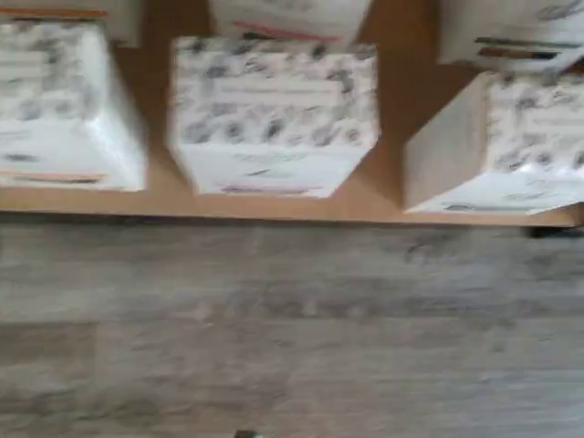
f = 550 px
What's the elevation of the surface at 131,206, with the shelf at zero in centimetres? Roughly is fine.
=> 0 centimetres.
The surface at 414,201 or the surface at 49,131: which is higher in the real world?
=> The surface at 49,131.
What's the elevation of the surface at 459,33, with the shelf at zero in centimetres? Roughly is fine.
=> 6 centimetres.
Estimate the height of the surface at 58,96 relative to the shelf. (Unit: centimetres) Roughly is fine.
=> 18 centimetres.
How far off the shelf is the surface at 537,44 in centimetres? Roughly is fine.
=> 6 centimetres.
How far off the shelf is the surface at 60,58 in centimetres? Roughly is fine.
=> 19 centimetres.
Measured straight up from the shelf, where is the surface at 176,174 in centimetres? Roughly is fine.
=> 0 centimetres.
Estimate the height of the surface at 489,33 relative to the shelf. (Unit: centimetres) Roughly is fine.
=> 7 centimetres.
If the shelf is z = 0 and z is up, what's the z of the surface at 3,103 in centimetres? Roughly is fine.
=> 18 centimetres.
